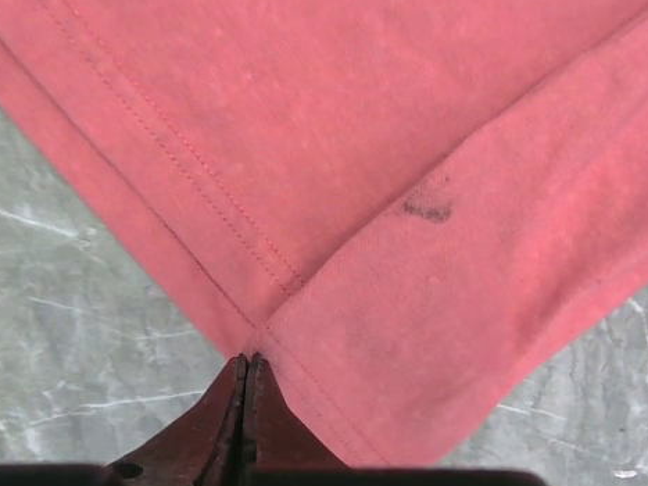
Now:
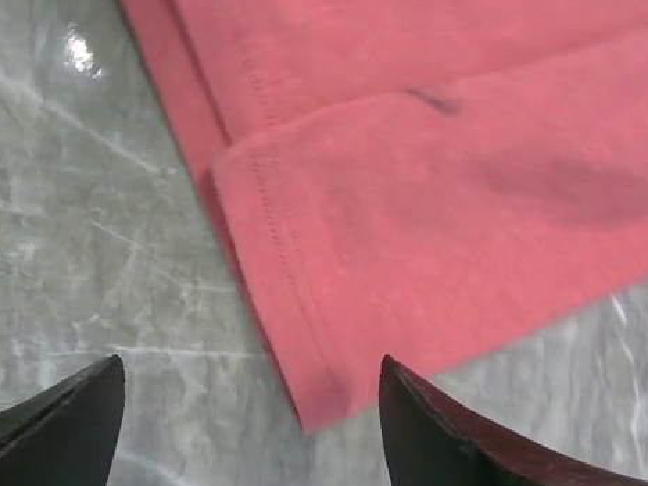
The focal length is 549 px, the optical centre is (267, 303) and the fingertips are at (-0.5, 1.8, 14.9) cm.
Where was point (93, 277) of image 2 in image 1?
[48, 348]
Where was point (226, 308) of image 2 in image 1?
[186, 350]
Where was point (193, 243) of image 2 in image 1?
[135, 296]
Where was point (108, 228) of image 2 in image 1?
[47, 300]
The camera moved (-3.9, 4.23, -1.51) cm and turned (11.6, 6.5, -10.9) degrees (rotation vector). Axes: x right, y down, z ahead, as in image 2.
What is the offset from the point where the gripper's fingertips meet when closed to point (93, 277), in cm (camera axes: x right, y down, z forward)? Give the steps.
In image 1: (48, 348)
Lens distortion: small
Without the rotation = (48, 348) rotated by (-11.6, -6.5, 10.9) degrees = (-52, 415)
Shift in x = -52 − 93 = -145 px
Pixels from centre = -52 − 267 = -319 px
Depth = (focal length × move right − pixels from centre × move ahead) / shift = (549 × (-3.9) − (-319) × (-1.51)) / (-145) = (-2141.1 − 481.69) / (-145) = -2622.79 / (-145) = 18.1 cm
Right of the camera = (x − centre x) × depth / focal length = (93 − 267) × 18.1 / 549 = -5.7 cm
Down from the camera = (y − centre y) × depth / focal length = (277 − 303) × 18.1 / 549 = -0.9 cm
Offset = (right, down, depth) − fingertips = (-5.7, -0.9, 18.1) − (-0.5, 1.8, 14.9) = (-5.2, -2.7, 3.2) cm
Is that point where the fingertips would close? no
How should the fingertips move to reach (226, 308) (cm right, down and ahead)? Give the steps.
In image 1: (186, 350)
Lens distortion: small
Without the rotation = (186, 350) rotated by (-11.6, -6.5, 10.9) degrees = (98, 444)
Shift in y = 444 − 308 = 136 px
Pixels from centre = 444 − 303 = 141 px
Depth = (focal length × move down − pixels from centre × move ahead) / shift = (549 × 4.23 − 141 × (-1.51)) / 136 = (2322.27 − (-212.91)) / 136 = 2535.18 / 136 = 18.6 cm
Right of the camera = (x − centre x) × depth / focal length = (226 − 267) × 18.6 / 549 = -1.4 cm
Down from the camera = (y − centre y) × depth / focal length = (308 − 303) × 18.6 / 549 = 0.2 cm
Offset = (right, down, depth) − fingertips = (-1.4, 0.2, 18.6) − (-0.5, 1.8, 14.9) = (-0.9, -1.6, 3.7) cm
Is that point where the fingertips would close? no
